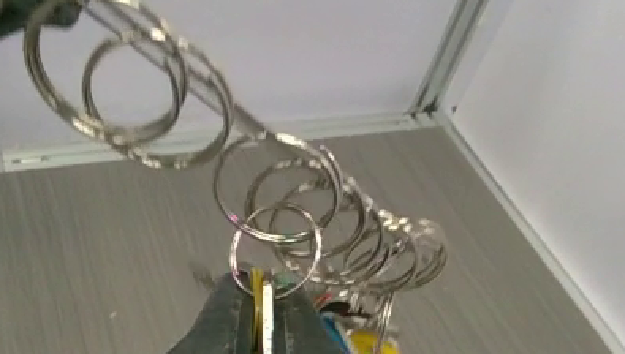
Checking: how far is point <269, 35> from my camera right now in mm? No need to be exact. Spell it out.
=> eight hundred ninety-eight millimetres
What distance is point <405, 75> from the camera at in mm? No need to be exact. Spell it out.
=> one thousand fifty-four millimetres
For this image, is point <589, 210> less than 2000 millimetres away from the camera?
=> yes
Tell me the distance from the camera to point <458, 56>. Use mm. No need to be exact. Spell it out.
=> one thousand thirty-six millimetres
please estimate depth for point <8, 321>
Use mm. No need to be exact. Spell it out.
=> six hundred thirty-nine millimetres
Please report the distance between the lens and point <306, 64>. Use mm. No need to be exact. Spell it out.
=> nine hundred fifty-four millimetres
